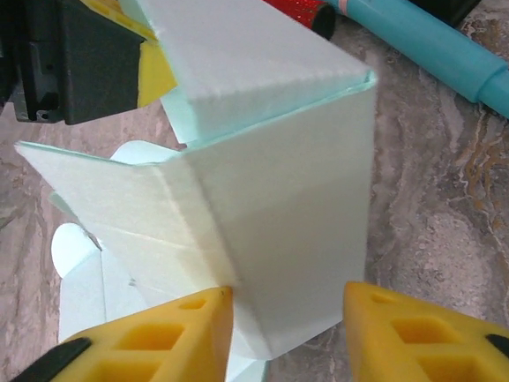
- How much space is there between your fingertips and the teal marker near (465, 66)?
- About 0.211 m
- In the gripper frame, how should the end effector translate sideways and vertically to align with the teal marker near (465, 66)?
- Right: 0.122 m; up: 0.037 m
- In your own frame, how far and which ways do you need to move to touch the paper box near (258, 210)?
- Left: 0.007 m; up: 0.027 m; forward: 0.002 m
